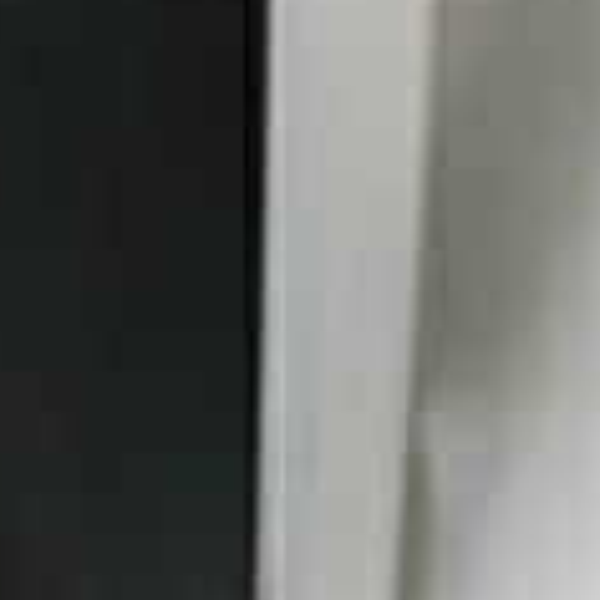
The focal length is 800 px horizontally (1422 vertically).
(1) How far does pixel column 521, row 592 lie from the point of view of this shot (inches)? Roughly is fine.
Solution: About 5 inches.
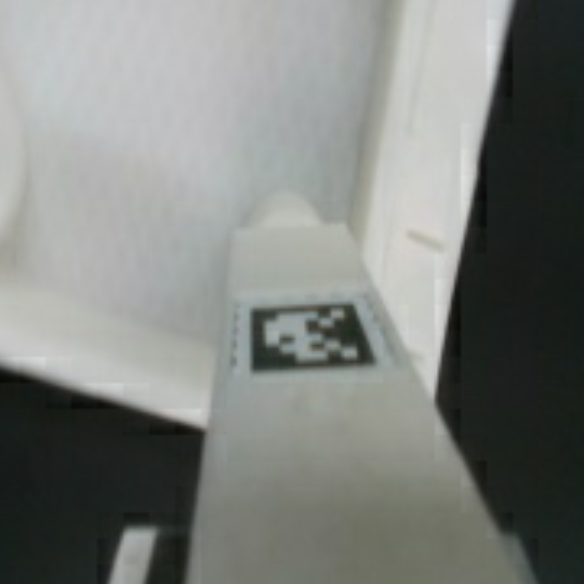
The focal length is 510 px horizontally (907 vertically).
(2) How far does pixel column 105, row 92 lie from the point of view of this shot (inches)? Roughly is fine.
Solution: About 6 inches.
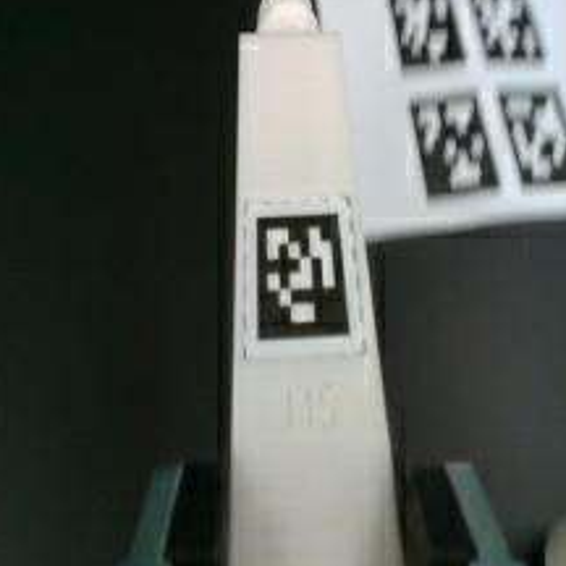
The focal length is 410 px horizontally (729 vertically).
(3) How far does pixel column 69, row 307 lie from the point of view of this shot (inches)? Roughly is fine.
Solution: About 9 inches.
